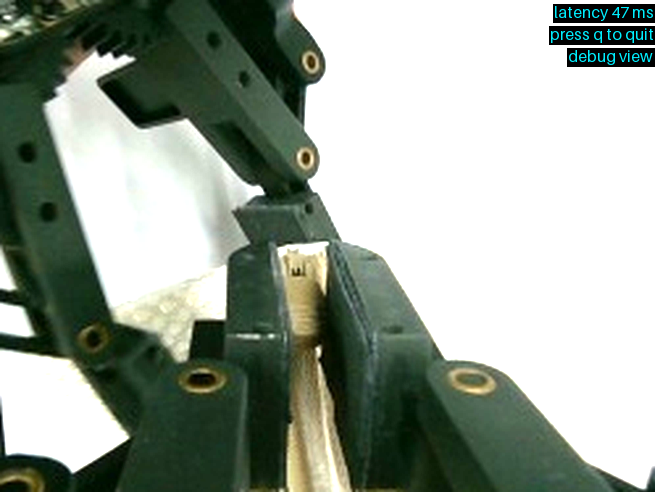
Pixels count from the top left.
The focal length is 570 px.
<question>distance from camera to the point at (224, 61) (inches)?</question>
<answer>Approx. 5.2 inches</answer>
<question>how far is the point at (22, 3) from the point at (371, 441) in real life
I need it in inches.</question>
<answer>Approx. 3.5 inches</answer>
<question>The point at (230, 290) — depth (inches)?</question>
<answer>Approx. 3.4 inches</answer>
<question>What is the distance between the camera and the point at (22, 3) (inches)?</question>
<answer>Approx. 3.6 inches</answer>
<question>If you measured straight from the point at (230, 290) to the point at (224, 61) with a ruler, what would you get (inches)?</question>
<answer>Approx. 2.7 inches</answer>
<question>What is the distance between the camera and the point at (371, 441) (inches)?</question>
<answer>Approx. 3.0 inches</answer>
